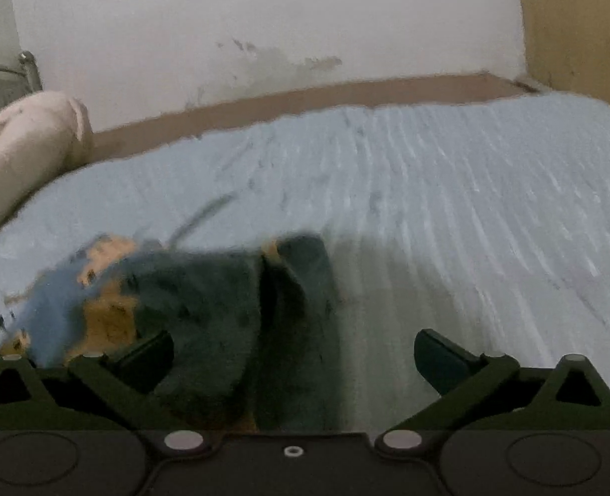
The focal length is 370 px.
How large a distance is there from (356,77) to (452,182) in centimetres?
115.0

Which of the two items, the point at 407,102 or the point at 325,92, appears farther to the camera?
the point at 325,92

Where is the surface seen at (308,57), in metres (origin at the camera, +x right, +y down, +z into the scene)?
(0.018, -0.733, 1.310)

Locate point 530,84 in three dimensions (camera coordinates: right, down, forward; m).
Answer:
(0.783, -0.559, 1.030)

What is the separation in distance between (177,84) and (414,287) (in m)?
1.544

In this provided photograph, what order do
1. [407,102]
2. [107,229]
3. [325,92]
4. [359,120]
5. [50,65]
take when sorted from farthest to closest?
[50,65] → [325,92] → [407,102] → [359,120] → [107,229]

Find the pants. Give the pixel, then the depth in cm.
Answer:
(200, 298), 19.3 cm

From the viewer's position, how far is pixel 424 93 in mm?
976

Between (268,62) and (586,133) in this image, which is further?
(268,62)

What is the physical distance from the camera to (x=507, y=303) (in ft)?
0.622

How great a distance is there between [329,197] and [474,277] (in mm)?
177

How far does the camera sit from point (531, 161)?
35.6cm

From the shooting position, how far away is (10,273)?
357 millimetres

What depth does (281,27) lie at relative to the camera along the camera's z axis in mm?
1255

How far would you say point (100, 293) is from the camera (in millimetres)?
210

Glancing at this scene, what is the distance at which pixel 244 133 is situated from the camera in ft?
2.063

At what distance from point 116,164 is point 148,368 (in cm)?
70.2

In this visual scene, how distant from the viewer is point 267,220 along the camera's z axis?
341mm
